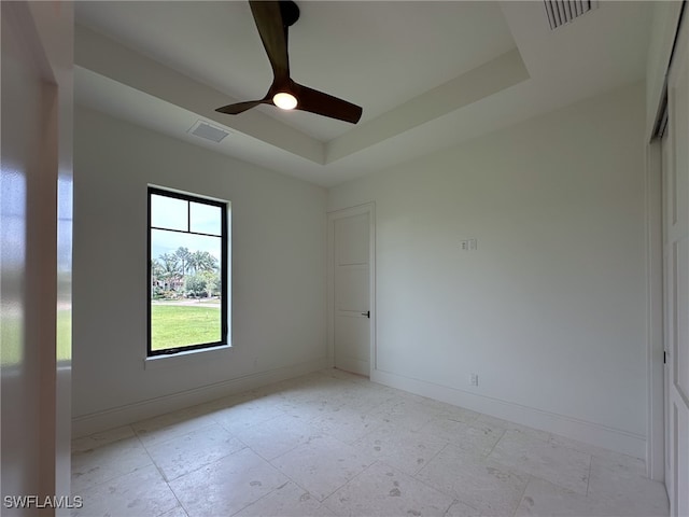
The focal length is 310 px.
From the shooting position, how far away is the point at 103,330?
9.30 feet

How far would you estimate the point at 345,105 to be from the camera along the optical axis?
7.79ft

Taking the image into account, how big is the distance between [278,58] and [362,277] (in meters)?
3.12

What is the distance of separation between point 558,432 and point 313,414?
224 centimetres

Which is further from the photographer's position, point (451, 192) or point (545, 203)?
point (451, 192)

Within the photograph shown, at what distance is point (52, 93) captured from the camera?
1.84ft

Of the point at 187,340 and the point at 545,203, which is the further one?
the point at 187,340

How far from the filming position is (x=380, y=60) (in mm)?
2629

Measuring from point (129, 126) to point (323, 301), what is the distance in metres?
3.24

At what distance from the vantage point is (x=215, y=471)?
2.24 meters

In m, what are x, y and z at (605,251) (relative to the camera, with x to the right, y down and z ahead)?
(2.18, -0.06, 2.59)

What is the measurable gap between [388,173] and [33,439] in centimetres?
409

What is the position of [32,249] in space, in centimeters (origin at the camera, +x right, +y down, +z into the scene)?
(-49, -1, 49)

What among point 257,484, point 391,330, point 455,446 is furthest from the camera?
point 391,330

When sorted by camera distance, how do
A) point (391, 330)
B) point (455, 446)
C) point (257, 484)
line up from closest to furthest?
point (257, 484) → point (455, 446) → point (391, 330)

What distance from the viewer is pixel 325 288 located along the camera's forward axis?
16.2 ft

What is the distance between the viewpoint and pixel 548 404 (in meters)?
2.82

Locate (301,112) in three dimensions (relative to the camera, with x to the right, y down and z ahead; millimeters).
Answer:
(-460, -1577, 3352)

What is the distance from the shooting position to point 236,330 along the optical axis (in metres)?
3.80

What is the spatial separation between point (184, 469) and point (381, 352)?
8.22ft

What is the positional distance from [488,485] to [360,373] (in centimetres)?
249

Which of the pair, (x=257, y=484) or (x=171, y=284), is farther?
(x=171, y=284)

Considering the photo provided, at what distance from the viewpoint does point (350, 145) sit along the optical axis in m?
3.74
